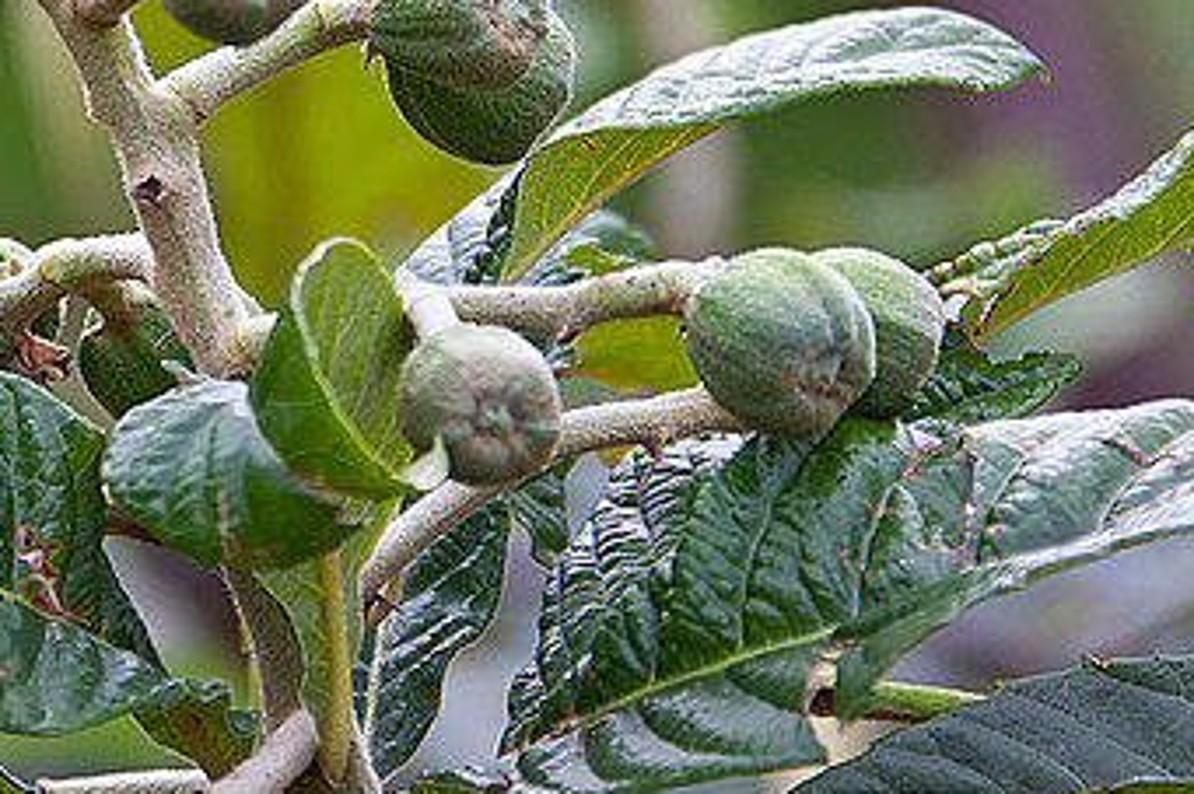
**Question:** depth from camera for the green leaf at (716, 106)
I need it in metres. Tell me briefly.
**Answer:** Looks like 0.36 m.

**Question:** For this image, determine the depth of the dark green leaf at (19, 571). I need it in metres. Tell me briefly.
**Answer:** About 0.34 m from the camera.

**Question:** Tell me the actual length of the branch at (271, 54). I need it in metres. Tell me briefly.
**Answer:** It's 0.02 m long.

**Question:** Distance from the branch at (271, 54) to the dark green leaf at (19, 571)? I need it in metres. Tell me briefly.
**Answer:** It comes to 0.06 m.

